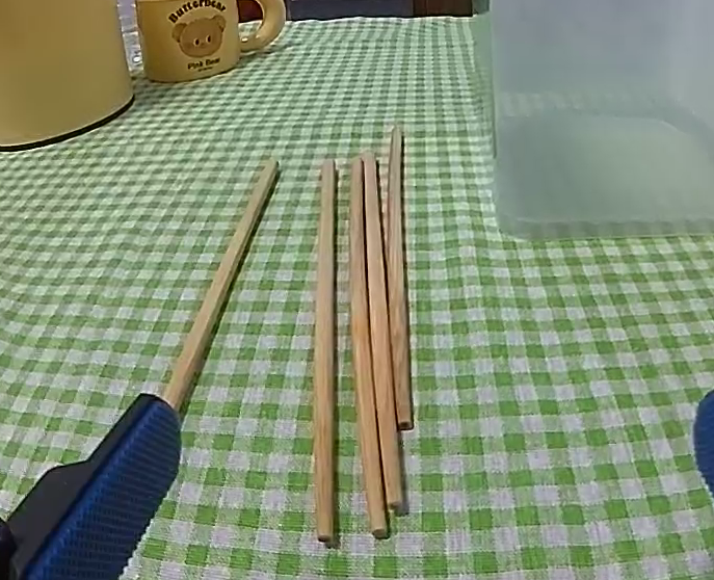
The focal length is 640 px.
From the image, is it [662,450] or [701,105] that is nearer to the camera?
[662,450]

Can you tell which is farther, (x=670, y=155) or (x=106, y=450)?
(x=670, y=155)

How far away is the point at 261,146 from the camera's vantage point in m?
0.405

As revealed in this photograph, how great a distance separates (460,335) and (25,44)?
379 mm

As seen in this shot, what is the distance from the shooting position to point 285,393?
8.90 inches

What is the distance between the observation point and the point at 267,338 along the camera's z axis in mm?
251

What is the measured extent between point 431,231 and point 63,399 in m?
0.184

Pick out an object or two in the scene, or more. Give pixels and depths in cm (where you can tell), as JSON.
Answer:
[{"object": "yellow bear mug", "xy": [199, 32], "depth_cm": 52.0}, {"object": "empty clear plastic container", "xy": [635, 37]}]

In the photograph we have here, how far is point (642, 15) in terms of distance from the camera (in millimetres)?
221

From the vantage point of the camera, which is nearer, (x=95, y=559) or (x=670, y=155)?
(x=95, y=559)

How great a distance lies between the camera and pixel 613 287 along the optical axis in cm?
25.9

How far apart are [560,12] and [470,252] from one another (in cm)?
11.4

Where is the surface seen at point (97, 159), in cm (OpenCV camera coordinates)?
(-18.2, -8.5, 41.1)

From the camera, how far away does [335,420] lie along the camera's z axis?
213 millimetres

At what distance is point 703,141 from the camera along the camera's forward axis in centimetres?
25.4

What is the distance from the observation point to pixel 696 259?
0.269 metres

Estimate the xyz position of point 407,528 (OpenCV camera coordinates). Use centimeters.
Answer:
(1.3, 6.9, 17.6)

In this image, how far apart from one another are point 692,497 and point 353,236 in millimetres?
192
